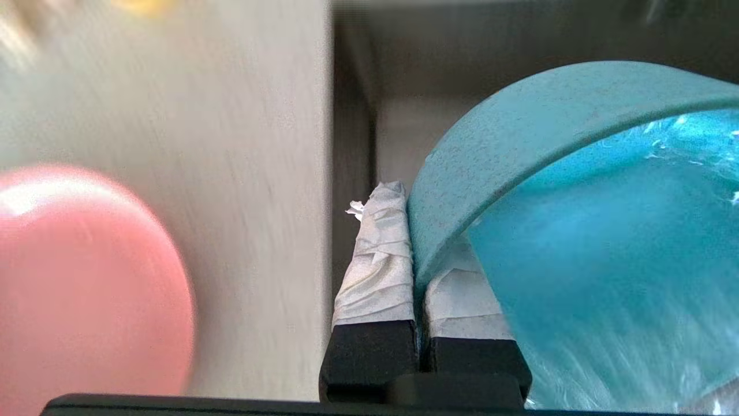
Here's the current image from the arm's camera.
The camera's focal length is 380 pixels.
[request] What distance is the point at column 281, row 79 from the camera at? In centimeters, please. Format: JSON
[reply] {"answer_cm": 26.9}
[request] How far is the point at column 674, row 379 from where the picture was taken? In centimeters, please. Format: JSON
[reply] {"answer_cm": 13.2}
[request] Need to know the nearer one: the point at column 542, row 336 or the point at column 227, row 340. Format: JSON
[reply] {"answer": "point at column 542, row 336"}
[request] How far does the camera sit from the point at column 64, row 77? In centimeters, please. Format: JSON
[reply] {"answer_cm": 28.3}
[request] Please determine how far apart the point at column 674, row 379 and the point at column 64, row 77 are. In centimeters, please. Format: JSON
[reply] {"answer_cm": 40.9}
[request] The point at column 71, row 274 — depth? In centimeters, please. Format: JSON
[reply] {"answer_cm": 25.6}
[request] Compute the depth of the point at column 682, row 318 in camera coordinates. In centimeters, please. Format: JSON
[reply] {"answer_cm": 13.6}
